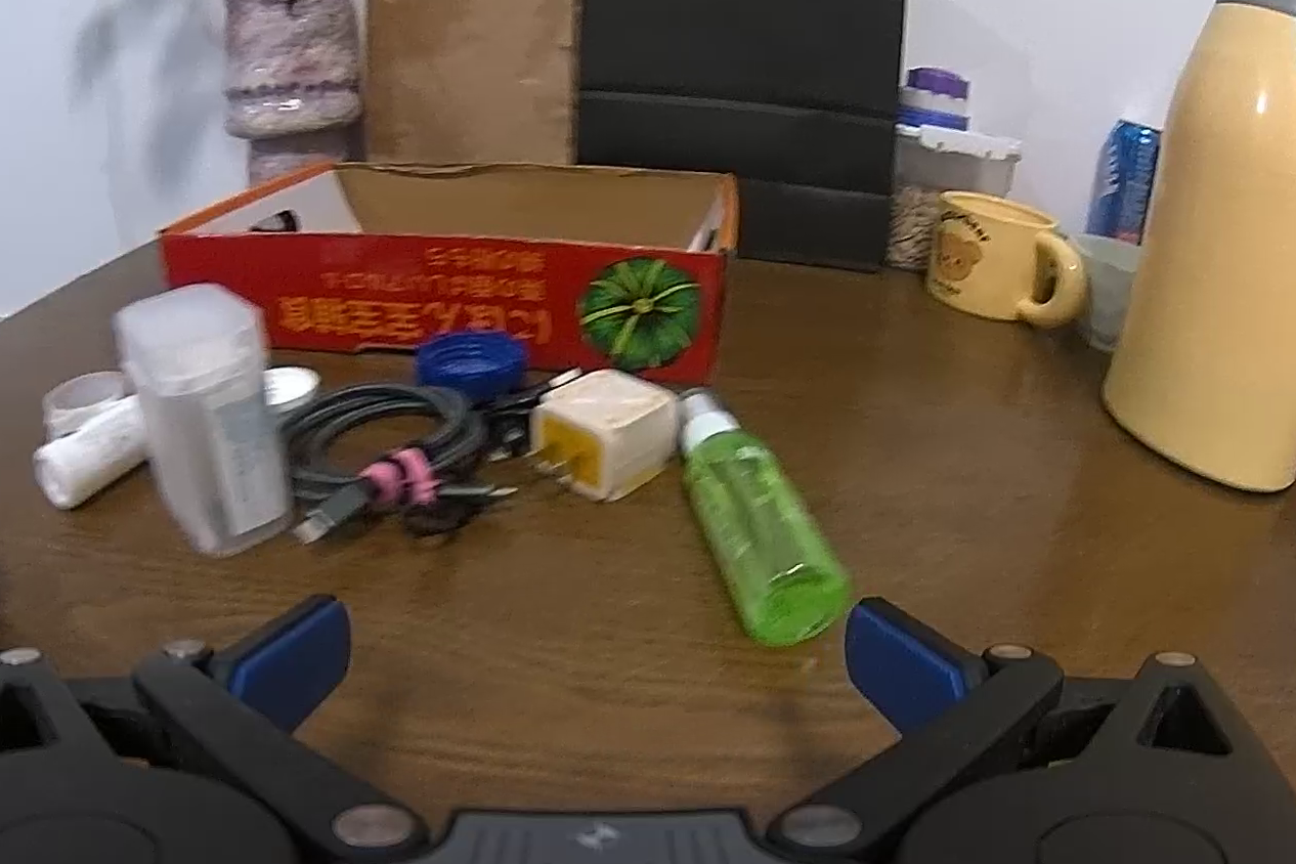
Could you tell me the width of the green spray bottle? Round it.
My estimate is 0.04 m.
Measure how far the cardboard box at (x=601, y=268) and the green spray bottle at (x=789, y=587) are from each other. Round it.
Roughly 0.20 m in a straight line.
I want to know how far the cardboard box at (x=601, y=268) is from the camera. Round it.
Estimated at 0.36 m.
